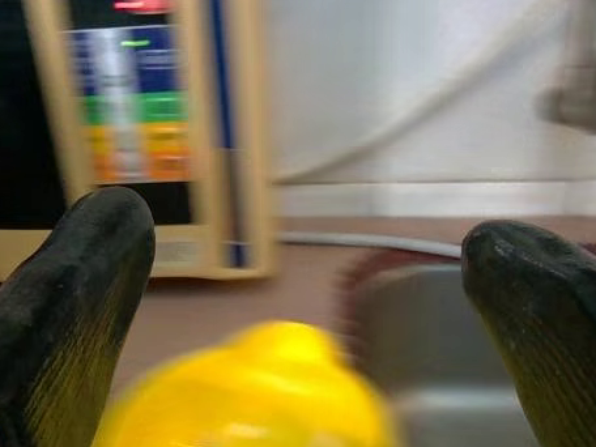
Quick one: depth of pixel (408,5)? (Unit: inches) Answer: 18.3 inches
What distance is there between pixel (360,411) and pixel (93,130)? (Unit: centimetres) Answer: 24.3 centimetres
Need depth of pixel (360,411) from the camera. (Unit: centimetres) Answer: 22.1 centimetres
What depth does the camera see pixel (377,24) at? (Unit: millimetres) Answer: 472 millimetres
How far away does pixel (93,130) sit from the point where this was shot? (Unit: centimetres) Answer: 33.9 centimetres
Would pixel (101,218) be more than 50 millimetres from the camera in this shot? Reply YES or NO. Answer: YES
